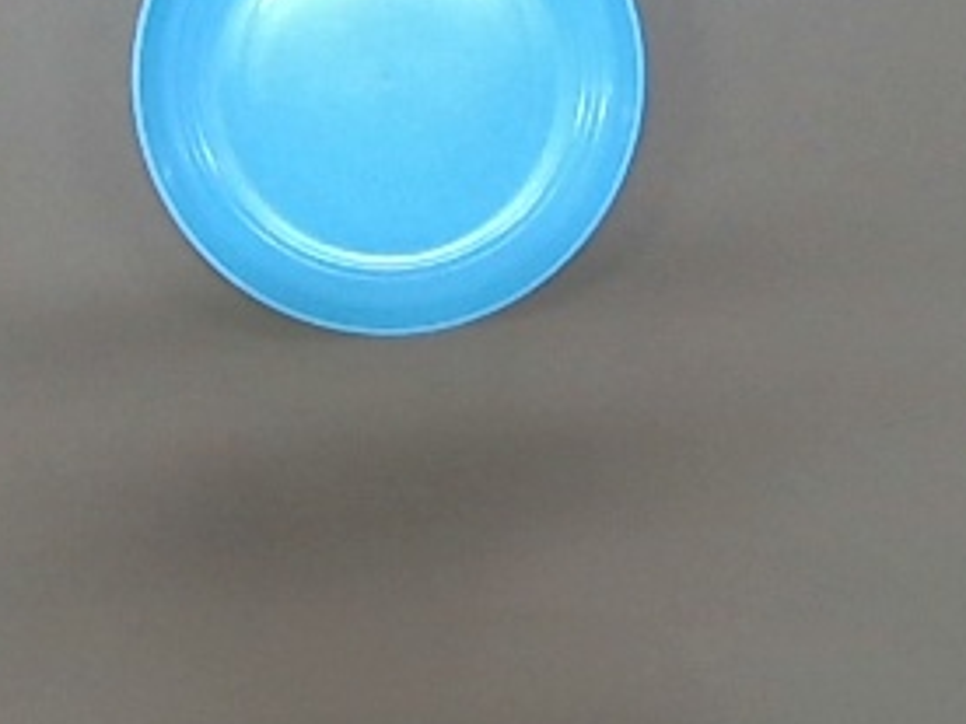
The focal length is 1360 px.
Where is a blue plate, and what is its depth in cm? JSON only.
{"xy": [390, 40], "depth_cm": 54.0}
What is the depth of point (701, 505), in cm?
58.7
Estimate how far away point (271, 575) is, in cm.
59.4
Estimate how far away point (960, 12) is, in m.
0.541
